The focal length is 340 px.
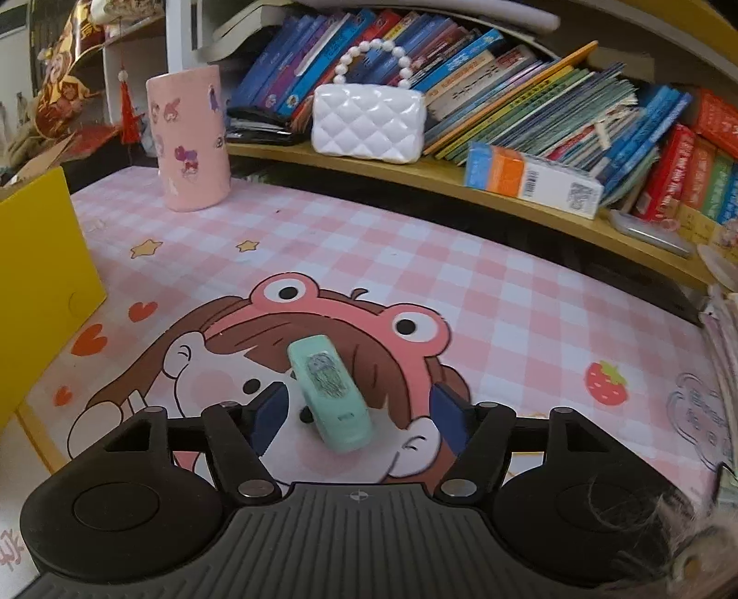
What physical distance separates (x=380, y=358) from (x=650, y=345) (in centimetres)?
23.8

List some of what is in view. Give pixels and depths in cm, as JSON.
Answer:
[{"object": "mint-green correction tape dispenser", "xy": [330, 392], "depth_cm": 13.7}, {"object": "pink cartoon desk mat", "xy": [508, 300], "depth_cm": 25.3}, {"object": "white quilted purse", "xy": [369, 122], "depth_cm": 33.9}, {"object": "pink cylindrical holder", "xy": [187, 138], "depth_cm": 30.5}]

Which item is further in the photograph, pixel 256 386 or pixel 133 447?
pixel 256 386

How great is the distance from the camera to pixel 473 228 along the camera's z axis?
35.8cm

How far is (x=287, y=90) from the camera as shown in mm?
419

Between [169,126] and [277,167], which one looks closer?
[169,126]

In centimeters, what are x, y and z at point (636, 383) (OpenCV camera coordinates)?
(20.5, 5.7, 18.6)

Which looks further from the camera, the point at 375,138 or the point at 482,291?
the point at 375,138

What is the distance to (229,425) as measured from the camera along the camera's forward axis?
0.081 meters

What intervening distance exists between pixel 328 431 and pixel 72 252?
223 millimetres

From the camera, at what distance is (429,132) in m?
0.362

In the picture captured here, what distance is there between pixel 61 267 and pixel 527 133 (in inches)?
17.98

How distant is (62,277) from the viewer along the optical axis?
0.594 feet

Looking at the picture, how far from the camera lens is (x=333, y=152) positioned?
36.9cm

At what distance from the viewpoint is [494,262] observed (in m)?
0.293

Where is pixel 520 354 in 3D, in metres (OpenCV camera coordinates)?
(0.108, 0.032, 0.209)

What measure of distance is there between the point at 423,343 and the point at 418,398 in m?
0.044

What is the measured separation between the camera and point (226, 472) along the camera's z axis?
0.061 meters
